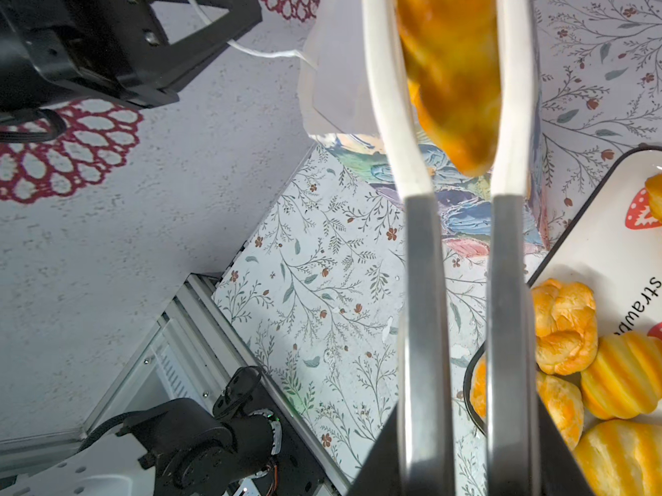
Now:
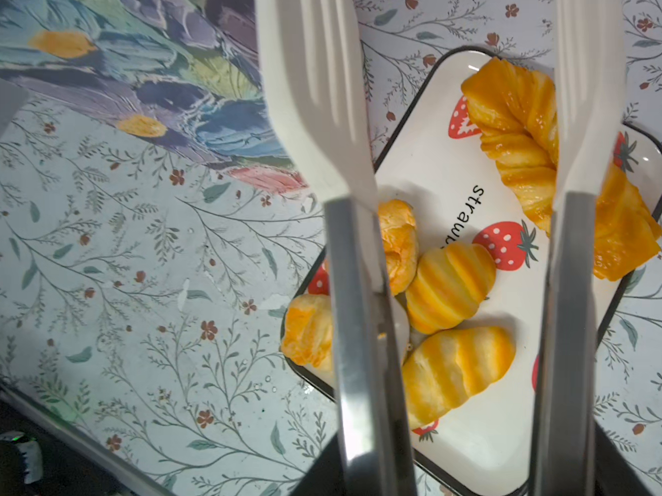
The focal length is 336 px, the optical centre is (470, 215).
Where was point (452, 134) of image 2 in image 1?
[629, 224]
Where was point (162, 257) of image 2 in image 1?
[375, 295]
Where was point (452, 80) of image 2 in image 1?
[633, 175]
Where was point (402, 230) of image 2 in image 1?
[584, 312]
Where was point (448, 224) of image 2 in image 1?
[622, 311]
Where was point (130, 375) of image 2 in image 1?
[343, 387]
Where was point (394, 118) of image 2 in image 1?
[571, 204]
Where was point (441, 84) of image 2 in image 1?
[621, 178]
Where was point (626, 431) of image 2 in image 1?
out of view
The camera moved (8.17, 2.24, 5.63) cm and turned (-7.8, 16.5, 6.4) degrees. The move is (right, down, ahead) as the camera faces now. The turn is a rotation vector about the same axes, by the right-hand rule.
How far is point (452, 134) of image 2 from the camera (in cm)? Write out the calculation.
In image 1: (629, 224)
Lens distortion: small
Without the rotation = (629, 224) rotated by (7.8, -16.5, -6.4) degrees = (521, 168)
Shift in x = 521 - 452 = 69 px
Pixels from centre = 521 - 470 = 51 px
Depth = (focal length · move right - pixels from centre · move ahead) / shift = (336 · 8.17 - 51 · 5.63) / 69 = (2745.12 - 287.13) / 69 = 2457.99 / 69 = 35.6 cm
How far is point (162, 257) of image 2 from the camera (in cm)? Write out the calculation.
In image 1: (375, 295)
Lens distortion: small
Without the rotation = (375, 295) rotated by (7.8, -16.5, -6.4) degrees = (271, 272)
Shift in x = 271 - 162 = 109 px
Pixels from centre = 271 - 470 = -199 px
Depth = (focal length · move right - pixels from centre · move ahead) / shift = (336 · 8.17 - (-199) · 5.63) / 109 = (2745.12 - (-1120.37)) / 109 = 3865.49 / 109 = 35.5 cm
